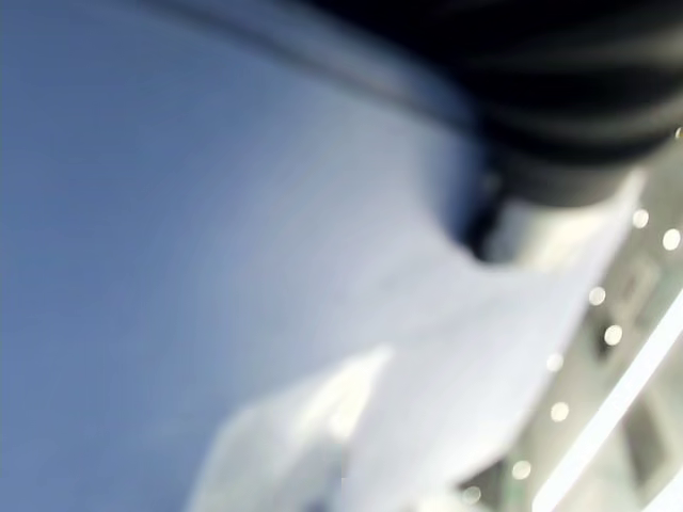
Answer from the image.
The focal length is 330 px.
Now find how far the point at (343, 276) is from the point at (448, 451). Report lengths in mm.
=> 119 millimetres
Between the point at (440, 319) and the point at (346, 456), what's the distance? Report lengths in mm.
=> 56 millimetres
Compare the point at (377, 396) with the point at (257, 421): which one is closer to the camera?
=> the point at (257, 421)
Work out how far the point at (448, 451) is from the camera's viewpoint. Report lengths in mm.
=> 152 millimetres
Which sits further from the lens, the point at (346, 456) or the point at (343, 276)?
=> the point at (346, 456)
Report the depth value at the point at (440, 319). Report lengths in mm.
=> 102 millimetres
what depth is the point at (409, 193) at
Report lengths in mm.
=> 75 millimetres
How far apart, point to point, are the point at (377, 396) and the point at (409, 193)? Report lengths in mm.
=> 63 millimetres
